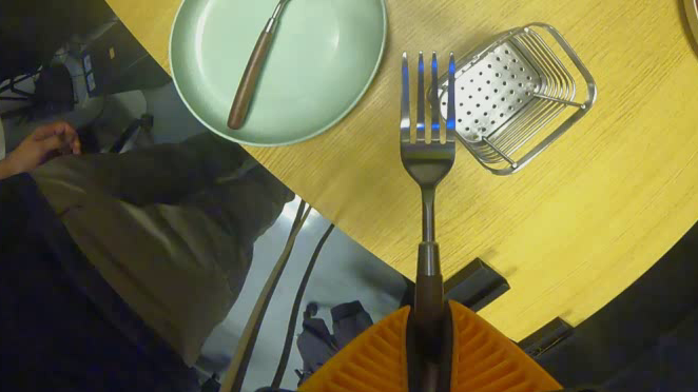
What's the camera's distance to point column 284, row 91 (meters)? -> roughly 0.297 m
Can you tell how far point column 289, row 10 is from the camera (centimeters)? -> roughly 26.9 cm
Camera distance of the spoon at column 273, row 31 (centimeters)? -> roughly 27.4 cm
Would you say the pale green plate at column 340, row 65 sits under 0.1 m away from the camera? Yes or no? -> no
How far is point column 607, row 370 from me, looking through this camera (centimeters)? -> roughly 45.6 cm
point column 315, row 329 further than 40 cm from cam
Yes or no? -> yes
